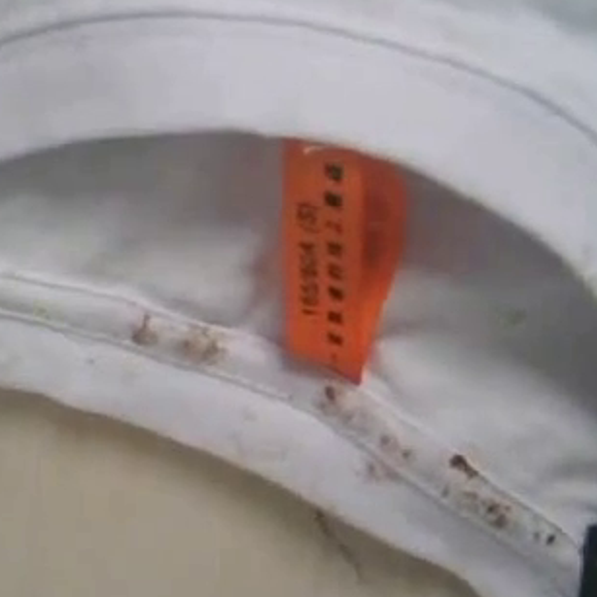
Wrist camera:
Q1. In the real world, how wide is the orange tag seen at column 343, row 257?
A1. 2 cm

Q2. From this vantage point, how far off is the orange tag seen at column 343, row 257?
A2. 16 cm

